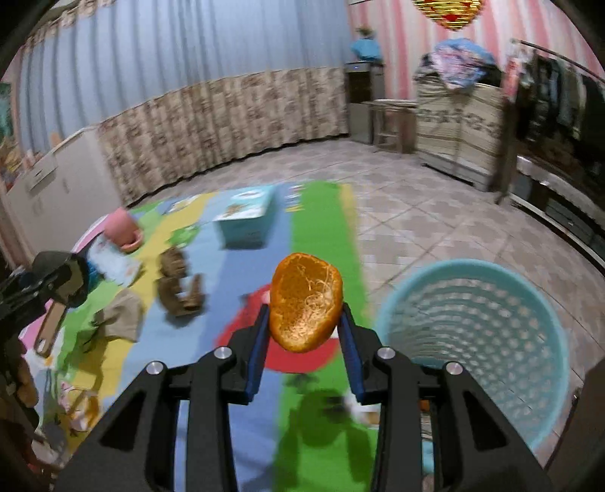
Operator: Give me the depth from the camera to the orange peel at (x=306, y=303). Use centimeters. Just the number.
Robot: 10.6
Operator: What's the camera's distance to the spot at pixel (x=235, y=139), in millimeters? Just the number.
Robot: 2206
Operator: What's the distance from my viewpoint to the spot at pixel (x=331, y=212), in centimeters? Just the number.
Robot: 39.6
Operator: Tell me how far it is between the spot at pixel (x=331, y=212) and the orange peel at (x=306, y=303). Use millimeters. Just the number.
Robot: 307
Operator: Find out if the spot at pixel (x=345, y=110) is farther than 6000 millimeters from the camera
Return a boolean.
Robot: false
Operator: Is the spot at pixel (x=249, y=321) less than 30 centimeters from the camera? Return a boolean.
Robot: true
